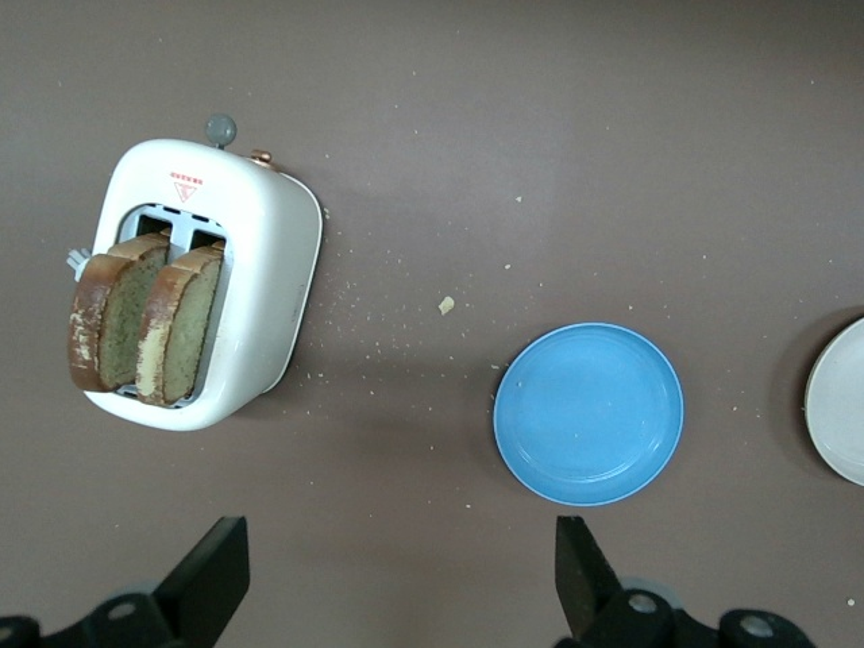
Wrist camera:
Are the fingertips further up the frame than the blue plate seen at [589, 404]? no
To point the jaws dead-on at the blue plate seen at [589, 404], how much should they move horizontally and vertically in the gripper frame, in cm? 17.3 centimeters right / 5.1 centimeters down
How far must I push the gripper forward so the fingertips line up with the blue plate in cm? approximately 39.1 centimeters
